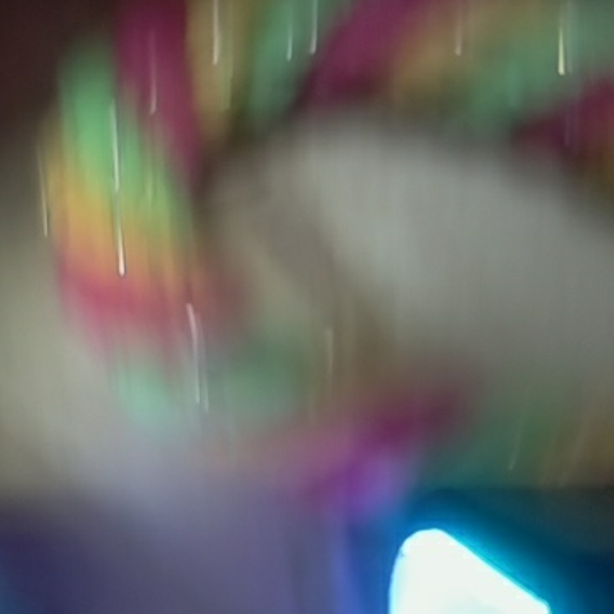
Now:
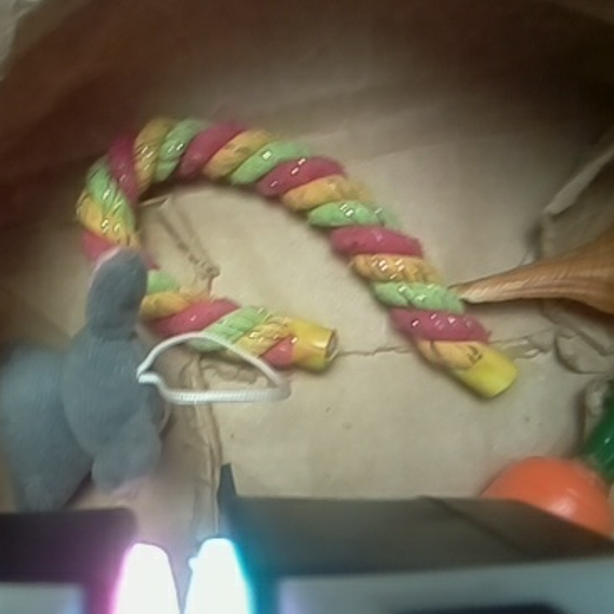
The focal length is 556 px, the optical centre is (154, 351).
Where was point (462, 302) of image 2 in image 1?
out of view
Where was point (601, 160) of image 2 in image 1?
out of view
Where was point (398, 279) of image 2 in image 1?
out of view
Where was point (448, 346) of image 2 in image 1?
out of view
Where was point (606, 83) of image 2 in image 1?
out of view
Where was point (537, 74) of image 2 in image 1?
out of view
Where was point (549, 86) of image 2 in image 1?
out of view
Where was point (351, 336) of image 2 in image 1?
out of view
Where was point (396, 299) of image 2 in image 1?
out of view
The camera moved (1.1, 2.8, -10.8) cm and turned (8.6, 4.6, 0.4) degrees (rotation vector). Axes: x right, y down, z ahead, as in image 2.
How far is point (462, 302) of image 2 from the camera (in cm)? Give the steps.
Match in image 1: out of view, so can't triangulate
Depth by eye: about 15.9 cm
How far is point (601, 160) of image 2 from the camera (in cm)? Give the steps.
Match in image 1: out of view, so can't triangulate
Depth by eye: about 13.9 cm
